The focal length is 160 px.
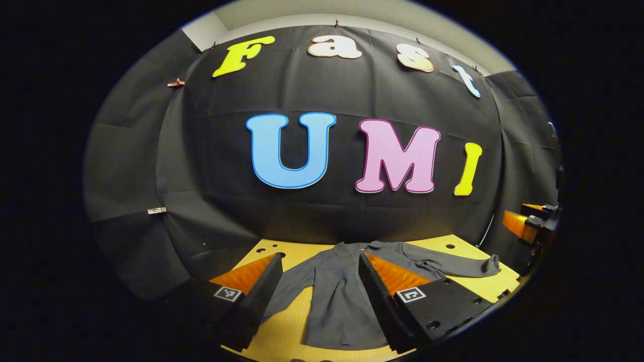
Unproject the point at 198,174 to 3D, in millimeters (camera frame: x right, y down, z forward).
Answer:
(-574, -56, 592)

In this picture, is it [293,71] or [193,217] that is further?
[193,217]

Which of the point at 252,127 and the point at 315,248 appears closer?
the point at 252,127

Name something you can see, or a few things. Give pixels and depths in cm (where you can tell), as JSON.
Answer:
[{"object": "dark grey long-sleeved garment", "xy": [334, 296], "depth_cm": 35.2}, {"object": "wooden table", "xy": [468, 251]}]

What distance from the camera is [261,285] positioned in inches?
3.33

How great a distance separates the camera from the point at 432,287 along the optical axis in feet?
0.197

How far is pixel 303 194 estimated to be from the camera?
0.613 metres

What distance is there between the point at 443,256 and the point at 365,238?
399mm

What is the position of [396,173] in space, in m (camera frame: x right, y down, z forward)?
(0.279, -0.051, 0.554)

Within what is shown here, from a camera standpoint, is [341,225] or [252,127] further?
[341,225]

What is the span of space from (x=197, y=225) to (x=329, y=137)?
732 mm

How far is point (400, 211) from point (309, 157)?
1.499 feet

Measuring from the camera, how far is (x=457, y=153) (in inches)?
20.34

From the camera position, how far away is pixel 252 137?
0.548 m

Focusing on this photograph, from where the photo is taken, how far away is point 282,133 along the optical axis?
54.7cm

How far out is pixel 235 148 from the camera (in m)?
0.564

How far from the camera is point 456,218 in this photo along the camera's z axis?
62.9 centimetres

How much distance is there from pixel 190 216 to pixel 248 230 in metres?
0.302
